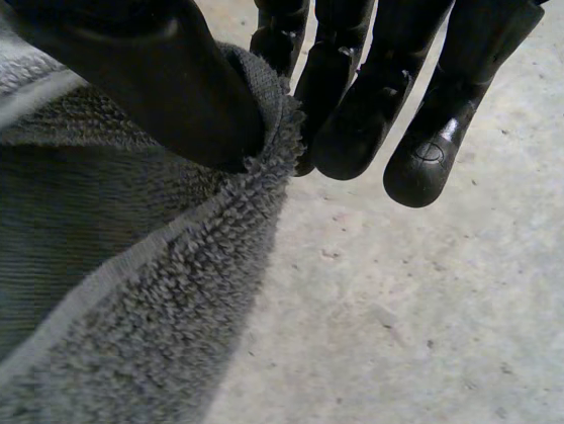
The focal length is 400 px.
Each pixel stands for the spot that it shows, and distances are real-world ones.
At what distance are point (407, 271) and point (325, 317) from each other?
0.142 m

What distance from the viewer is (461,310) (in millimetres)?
575

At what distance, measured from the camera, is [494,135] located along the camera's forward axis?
0.676m

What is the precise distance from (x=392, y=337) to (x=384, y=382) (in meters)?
0.061

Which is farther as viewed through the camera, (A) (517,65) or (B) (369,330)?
(A) (517,65)

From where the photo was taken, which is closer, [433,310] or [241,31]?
[433,310]

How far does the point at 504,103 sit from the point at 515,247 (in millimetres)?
267

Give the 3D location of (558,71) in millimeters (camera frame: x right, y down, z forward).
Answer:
(515, -262, 722)

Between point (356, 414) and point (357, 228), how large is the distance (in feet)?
0.859

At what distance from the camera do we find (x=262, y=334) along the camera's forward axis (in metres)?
0.566

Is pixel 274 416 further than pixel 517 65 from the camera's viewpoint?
No

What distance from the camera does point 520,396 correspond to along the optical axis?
0.535m

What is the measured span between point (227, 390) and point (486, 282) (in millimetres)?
405

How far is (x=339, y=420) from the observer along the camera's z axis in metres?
0.527

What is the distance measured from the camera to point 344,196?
2.095 ft

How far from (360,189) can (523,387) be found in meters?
0.359

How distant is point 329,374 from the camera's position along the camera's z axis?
1.796 ft

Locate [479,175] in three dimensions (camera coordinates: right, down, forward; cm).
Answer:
(32.7, -6.0, 65.0)

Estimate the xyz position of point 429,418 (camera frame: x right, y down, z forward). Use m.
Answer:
(0.196, 0.275, 0.527)

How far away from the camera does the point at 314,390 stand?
54.1 cm

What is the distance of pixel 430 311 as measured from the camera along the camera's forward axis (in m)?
0.575
